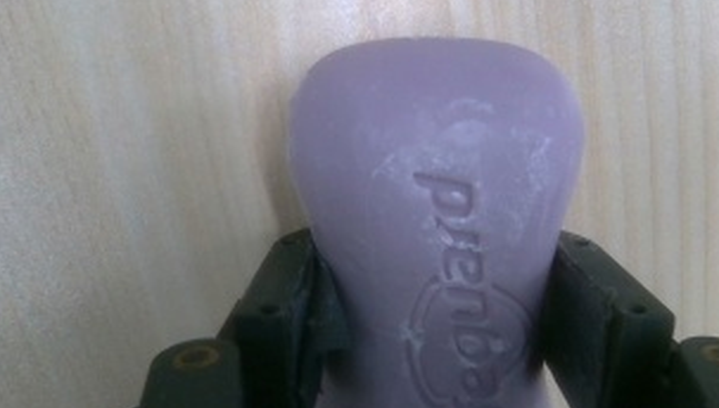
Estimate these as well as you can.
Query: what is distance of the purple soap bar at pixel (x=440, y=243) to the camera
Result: 7.5 cm
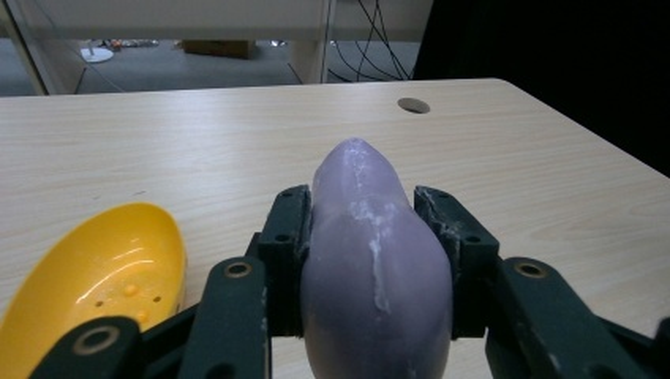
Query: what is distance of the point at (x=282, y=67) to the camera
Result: 244.4 cm
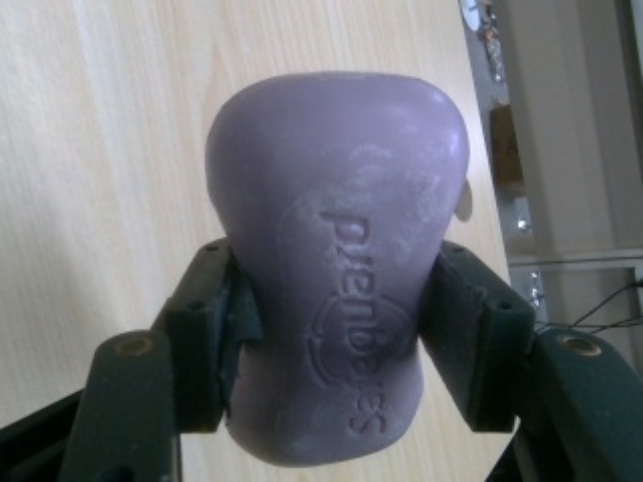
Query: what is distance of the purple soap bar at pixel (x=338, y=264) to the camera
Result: 7.9 cm
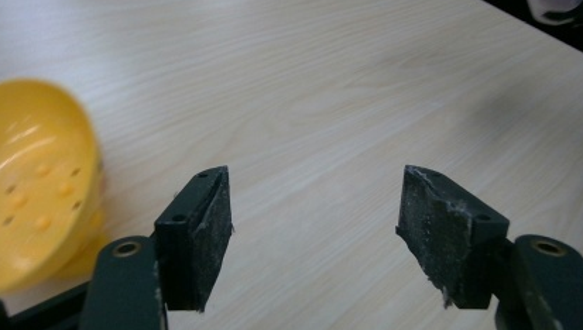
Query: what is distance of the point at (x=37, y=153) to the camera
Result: 17.8 cm
